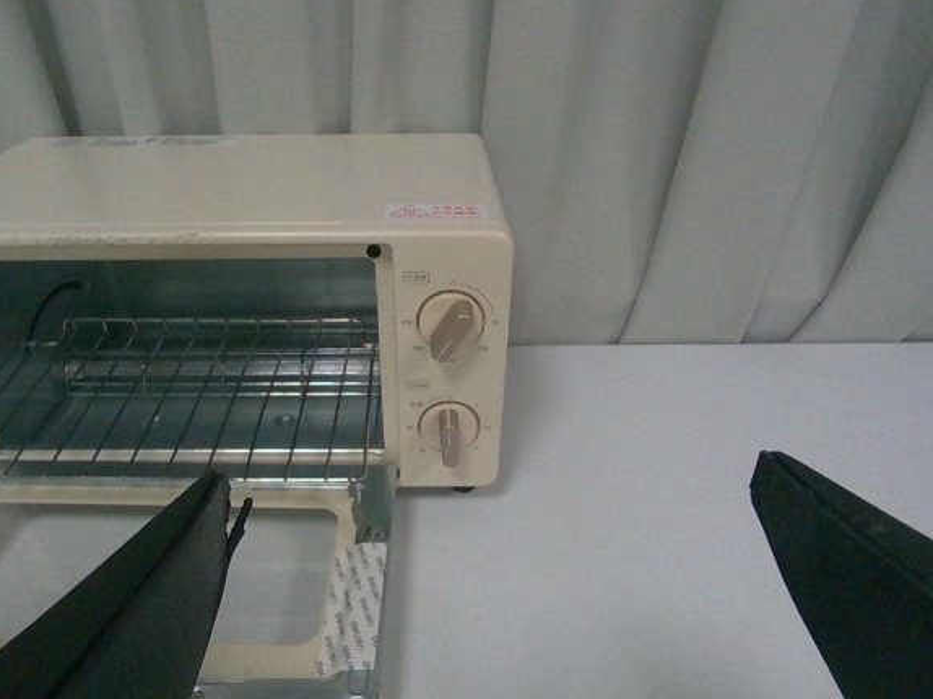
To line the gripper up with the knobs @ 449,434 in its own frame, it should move 0.5 inches right and 6.9 inches down.
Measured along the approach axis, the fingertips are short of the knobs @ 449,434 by 8.9 inches.
